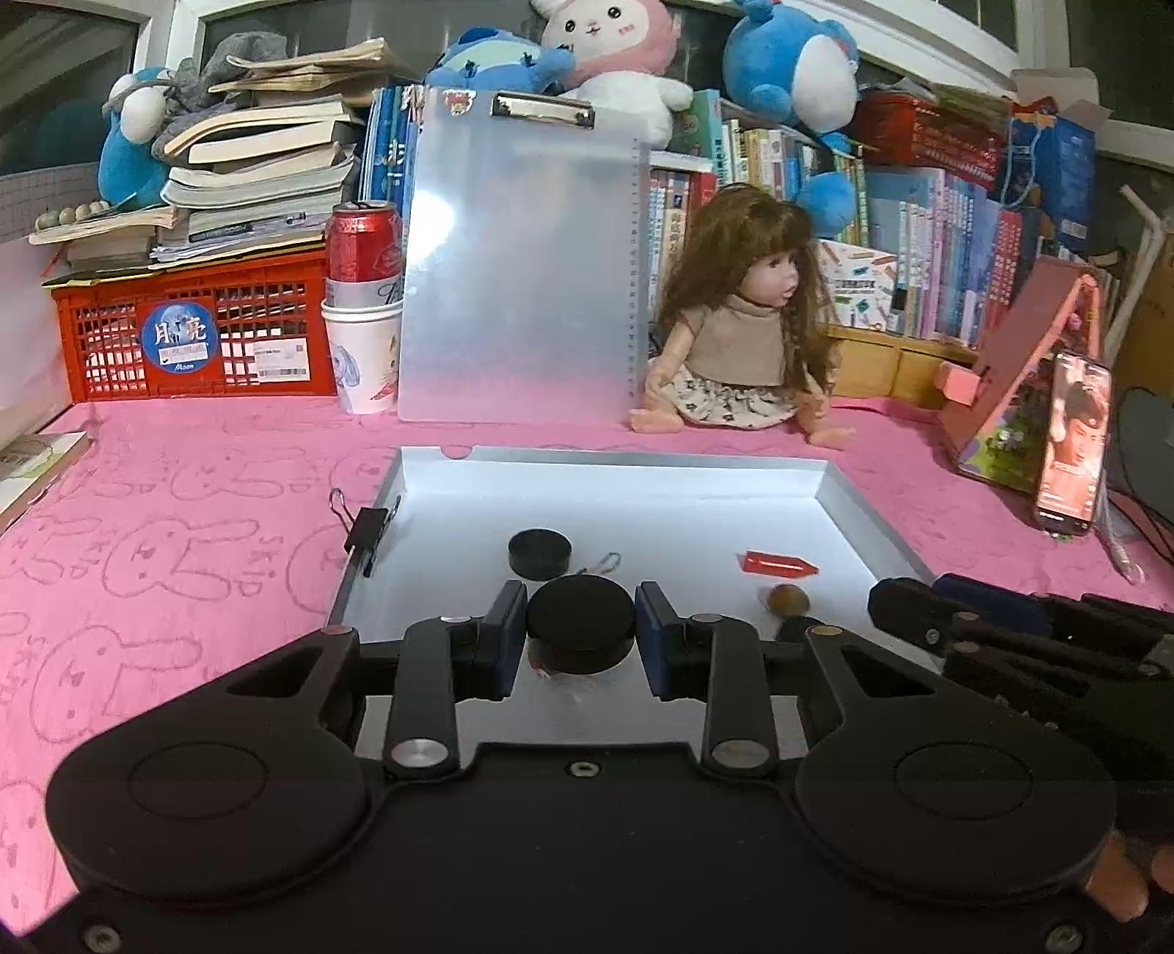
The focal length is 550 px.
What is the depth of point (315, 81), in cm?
36.6
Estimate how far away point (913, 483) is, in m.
0.441
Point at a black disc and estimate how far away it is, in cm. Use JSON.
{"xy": [540, 555], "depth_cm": 29.1}
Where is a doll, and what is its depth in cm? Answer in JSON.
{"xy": [743, 359], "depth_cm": 49.9}
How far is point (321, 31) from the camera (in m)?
0.535
